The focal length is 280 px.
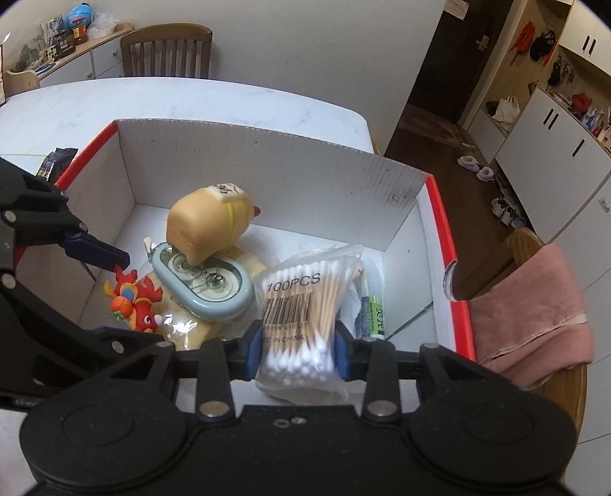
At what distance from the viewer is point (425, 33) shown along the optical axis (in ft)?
2.590

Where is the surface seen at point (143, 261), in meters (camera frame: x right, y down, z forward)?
(-0.148, 0.001, 0.241)

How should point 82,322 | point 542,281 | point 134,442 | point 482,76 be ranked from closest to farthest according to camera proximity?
point 134,442
point 82,322
point 542,281
point 482,76

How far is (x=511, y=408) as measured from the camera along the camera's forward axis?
0.045m

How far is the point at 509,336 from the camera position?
36.0 centimetres

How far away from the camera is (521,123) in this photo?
154.3cm

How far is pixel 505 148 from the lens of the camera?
1.786m

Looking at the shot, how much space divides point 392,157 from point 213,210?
1.941m

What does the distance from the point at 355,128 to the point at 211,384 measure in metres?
0.482

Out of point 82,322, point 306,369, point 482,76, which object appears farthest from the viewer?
point 482,76

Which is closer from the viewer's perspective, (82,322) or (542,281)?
(82,322)

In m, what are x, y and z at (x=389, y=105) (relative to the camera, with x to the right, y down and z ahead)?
(0.406, -0.704, 1.111)

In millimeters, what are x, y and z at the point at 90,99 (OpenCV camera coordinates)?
(-453, -349, 413)

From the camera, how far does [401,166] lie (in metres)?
0.210

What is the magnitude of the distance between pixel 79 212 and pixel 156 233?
0.091 m

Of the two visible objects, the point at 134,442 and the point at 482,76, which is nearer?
the point at 134,442

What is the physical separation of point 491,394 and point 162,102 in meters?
0.568

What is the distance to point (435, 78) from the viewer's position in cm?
213.5

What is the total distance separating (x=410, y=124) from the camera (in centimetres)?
222.0

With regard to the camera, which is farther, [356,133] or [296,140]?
[356,133]

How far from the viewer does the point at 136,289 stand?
0.549ft

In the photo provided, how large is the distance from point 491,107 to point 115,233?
3072 mm
